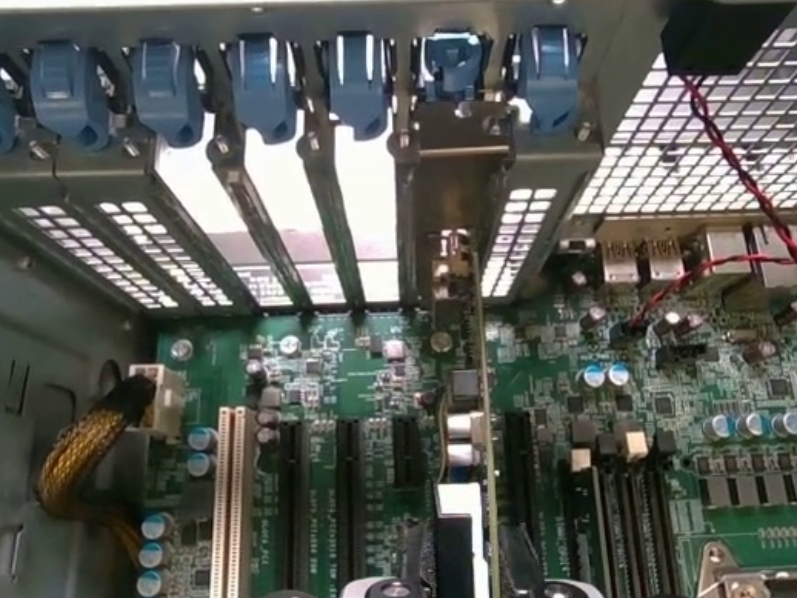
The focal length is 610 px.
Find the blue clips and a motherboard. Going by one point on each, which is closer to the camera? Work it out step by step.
Blue clips: at (253, 85), depth ≈ 12.2 cm
Motherboard: at (723, 446), depth ≈ 22.4 cm
Depths: 12.2 < 22.4
Answer: blue clips
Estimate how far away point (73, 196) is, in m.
0.14
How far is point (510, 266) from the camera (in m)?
0.20
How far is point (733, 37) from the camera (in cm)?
11.1
